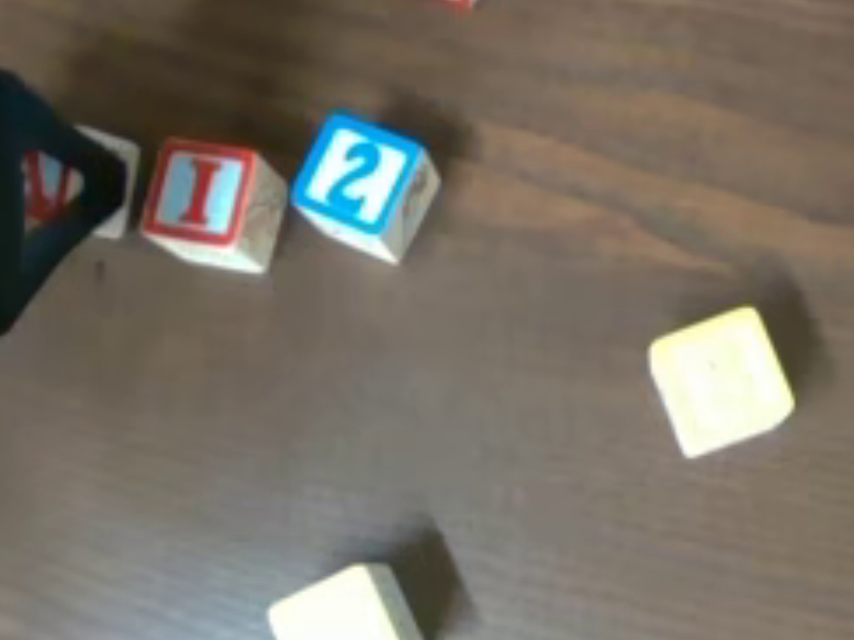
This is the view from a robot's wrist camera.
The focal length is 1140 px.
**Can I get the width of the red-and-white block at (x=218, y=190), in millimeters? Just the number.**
38

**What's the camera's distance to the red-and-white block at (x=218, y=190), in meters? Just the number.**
0.33

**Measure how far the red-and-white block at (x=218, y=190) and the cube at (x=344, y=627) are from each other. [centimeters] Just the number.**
13

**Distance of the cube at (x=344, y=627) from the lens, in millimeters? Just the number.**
301

